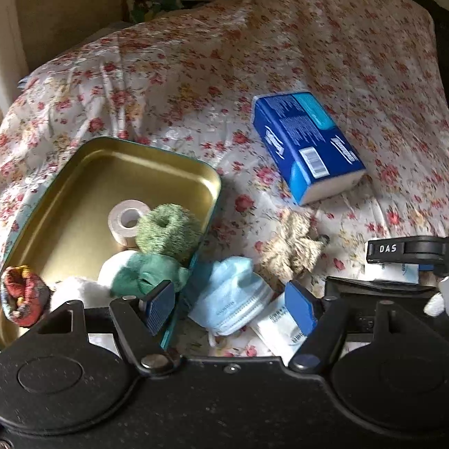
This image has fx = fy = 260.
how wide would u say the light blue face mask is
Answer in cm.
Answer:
about 7.2 cm
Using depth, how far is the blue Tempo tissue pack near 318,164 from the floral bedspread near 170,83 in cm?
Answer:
about 24.7 cm
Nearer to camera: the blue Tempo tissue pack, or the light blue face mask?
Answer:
the light blue face mask
